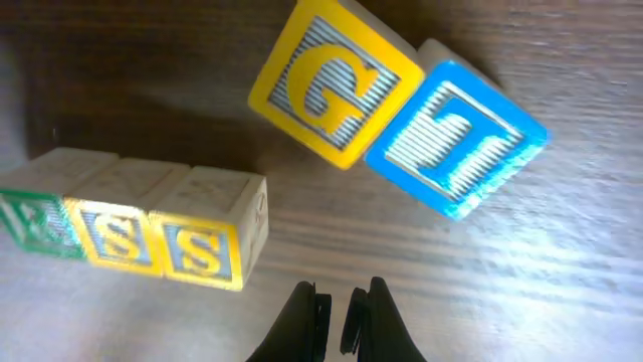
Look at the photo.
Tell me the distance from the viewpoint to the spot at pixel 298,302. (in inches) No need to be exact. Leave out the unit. 3
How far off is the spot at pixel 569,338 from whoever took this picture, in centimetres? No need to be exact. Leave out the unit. 14
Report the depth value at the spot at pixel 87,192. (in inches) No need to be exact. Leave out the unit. 4
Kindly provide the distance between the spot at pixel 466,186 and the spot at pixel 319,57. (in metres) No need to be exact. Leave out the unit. 0.05
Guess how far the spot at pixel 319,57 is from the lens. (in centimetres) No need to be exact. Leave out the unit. 7
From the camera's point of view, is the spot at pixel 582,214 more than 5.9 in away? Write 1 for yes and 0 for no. 0
